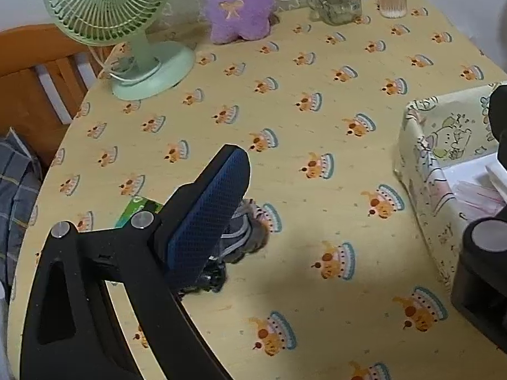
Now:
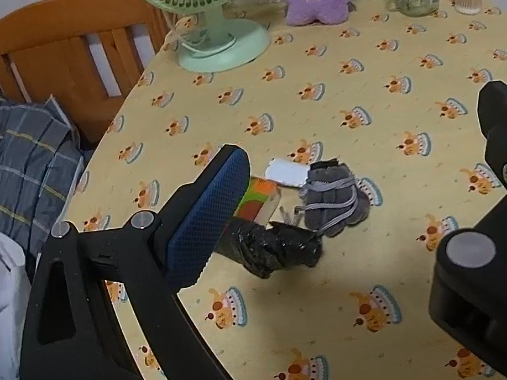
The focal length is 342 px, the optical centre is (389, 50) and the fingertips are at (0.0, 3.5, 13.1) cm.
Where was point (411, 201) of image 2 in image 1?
[310, 226]
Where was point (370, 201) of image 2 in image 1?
[269, 227]
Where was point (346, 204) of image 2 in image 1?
[238, 233]
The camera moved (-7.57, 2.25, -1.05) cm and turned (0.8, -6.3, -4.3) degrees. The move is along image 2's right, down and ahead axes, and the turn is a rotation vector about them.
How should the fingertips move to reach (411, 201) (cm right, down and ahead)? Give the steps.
Same point in image 1: (310, 226)
Lens distortion: too large to triangulate
Estimated depth ~ 29.6 cm
Right of the camera ~ 2.1 cm
Down from the camera ~ 14.1 cm
Offset = (right, down, depth) - fingertips = (2.1, 14.1, 29.6) - (0.0, 3.5, 13.1) = (2.1, 10.6, 16.5) cm
Between the fingers? no
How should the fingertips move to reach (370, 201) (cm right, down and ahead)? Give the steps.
Same point in image 1: (269, 227)
Lens distortion: too large to triangulate
Estimated depth ~ 27.5 cm
Right of the camera ~ -1.6 cm
Down from the camera ~ 13.1 cm
Offset = (right, down, depth) - fingertips = (-1.6, 13.1, 27.5) - (0.0, 3.5, 13.1) = (-1.6, 9.6, 14.4) cm
Between the fingers? no
